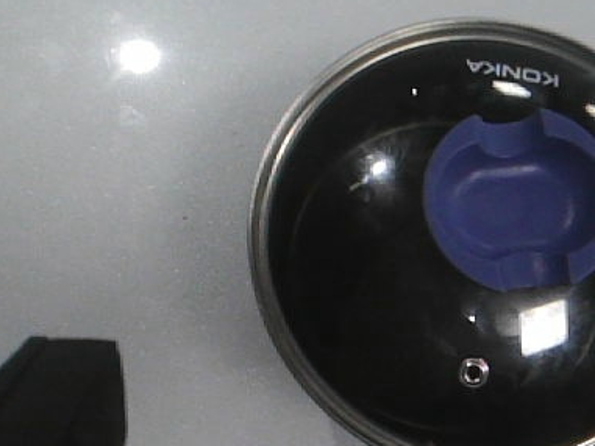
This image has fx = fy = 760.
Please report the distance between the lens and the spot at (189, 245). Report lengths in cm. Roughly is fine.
37
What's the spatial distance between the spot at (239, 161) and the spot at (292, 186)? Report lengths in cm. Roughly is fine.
10
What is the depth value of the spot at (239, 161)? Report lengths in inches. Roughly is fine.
15
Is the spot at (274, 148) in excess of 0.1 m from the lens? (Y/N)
Y
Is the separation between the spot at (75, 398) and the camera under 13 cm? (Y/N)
Y
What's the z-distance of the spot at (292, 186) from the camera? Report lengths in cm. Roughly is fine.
28
